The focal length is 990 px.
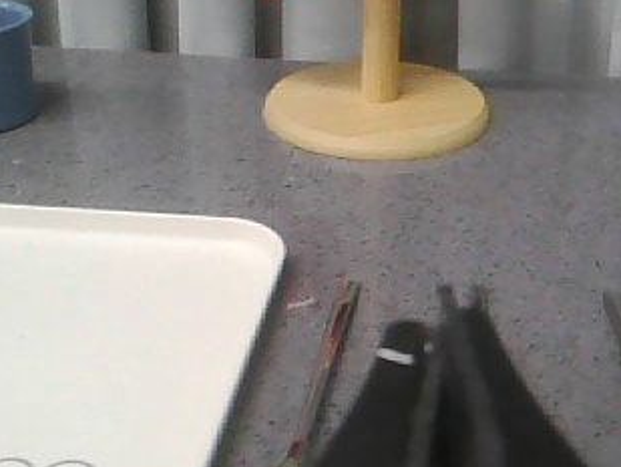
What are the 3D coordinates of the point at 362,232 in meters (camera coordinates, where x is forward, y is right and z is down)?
(0.518, 0.027, 0.000)

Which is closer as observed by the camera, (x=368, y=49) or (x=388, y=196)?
(x=388, y=196)

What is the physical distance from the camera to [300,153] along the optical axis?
601 mm

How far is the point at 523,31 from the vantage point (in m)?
0.720

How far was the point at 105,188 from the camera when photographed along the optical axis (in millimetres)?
568

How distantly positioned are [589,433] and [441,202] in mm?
191

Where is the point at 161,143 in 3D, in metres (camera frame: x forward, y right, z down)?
(0.618, -0.090, -0.055)

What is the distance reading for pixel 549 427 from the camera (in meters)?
0.089

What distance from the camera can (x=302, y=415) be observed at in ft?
1.297

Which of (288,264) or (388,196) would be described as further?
(388,196)

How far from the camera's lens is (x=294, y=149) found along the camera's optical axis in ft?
1.992

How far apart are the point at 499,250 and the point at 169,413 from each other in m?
0.188

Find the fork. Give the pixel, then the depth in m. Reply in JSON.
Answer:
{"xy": [312, 397], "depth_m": 0.404}

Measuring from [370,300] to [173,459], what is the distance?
0.413ft

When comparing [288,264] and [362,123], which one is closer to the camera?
[288,264]

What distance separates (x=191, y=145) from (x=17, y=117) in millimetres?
115

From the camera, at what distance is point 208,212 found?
1.775 ft

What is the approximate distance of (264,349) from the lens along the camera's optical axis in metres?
0.436
